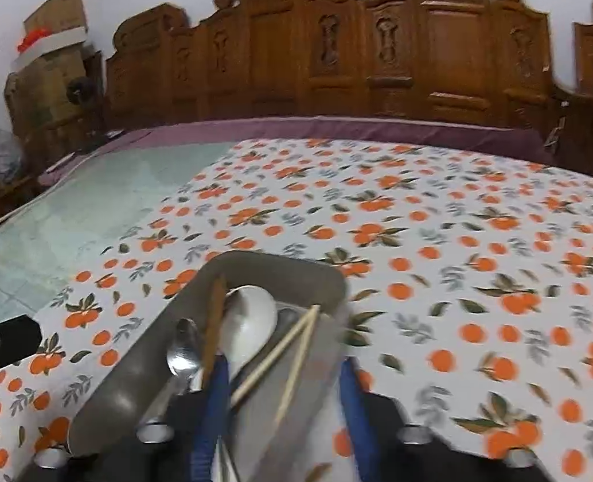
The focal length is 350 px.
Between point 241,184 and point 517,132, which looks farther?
point 517,132

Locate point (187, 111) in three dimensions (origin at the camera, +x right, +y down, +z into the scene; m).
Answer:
(-0.504, -0.622, 1.533)

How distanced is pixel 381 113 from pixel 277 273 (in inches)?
42.40

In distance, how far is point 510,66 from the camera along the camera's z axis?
0.941 m

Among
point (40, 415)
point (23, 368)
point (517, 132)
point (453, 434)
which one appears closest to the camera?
point (453, 434)

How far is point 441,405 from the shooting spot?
0.689 feet

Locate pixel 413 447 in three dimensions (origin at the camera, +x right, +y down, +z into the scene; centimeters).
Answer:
(3.0, 5.0, 7.3)

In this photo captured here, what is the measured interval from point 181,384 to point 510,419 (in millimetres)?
249

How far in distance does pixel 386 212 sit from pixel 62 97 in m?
1.919

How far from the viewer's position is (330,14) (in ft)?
3.742

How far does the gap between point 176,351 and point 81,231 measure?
41.5 cm

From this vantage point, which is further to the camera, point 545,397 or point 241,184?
point 241,184

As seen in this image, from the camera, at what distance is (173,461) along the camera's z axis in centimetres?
7.0

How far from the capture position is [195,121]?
1.532 metres

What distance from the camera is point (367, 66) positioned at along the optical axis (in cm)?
116.0

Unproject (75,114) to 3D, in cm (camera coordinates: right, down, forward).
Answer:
(-118.1, -72.7, 156.9)

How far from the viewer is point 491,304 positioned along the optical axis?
279 millimetres

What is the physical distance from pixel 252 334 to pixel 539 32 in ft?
4.348

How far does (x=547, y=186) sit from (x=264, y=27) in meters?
1.235

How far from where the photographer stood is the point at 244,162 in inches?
24.77

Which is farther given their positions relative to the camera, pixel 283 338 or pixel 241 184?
pixel 241 184

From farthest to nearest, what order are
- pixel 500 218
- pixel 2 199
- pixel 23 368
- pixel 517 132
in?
pixel 2 199 > pixel 517 132 > pixel 500 218 > pixel 23 368

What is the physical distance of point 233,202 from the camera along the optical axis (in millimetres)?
498
